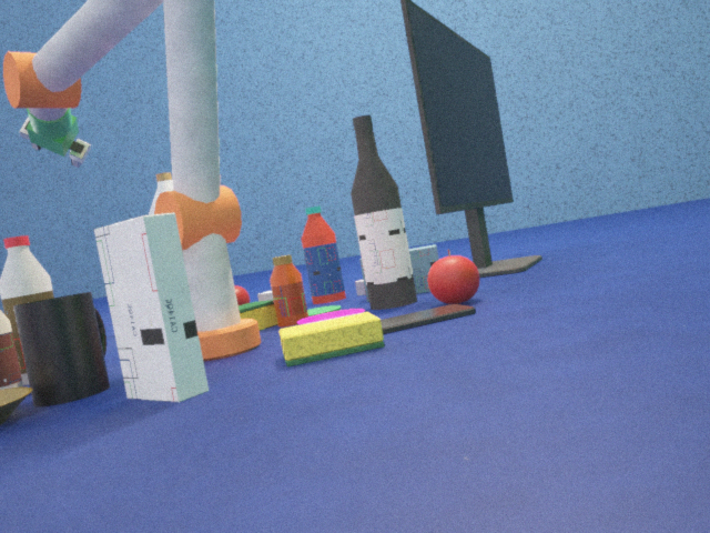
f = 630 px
[request] Which one is less deep in the scene, the spot at pixel 663,440 or the box near 152,309? Answer in a sentence.
[reply] I'd say the spot at pixel 663,440.
[request] Distance of the monitor near 460,131 from the lens in inches? A rough figure will do. Answer in a sentence.
[reply] It's roughly 47 in from the lens.
[request] So how far away from us is the sponge near 331,339 in this picture in inches? A rough figure will do. Answer in a sentence.
[reply] It's about 26 in away.
[request] which is nearer, the spot at pixel 211,227 or the bottle near 322,259
Answer in a sentence.
[reply] The spot at pixel 211,227 is closer to the camera.
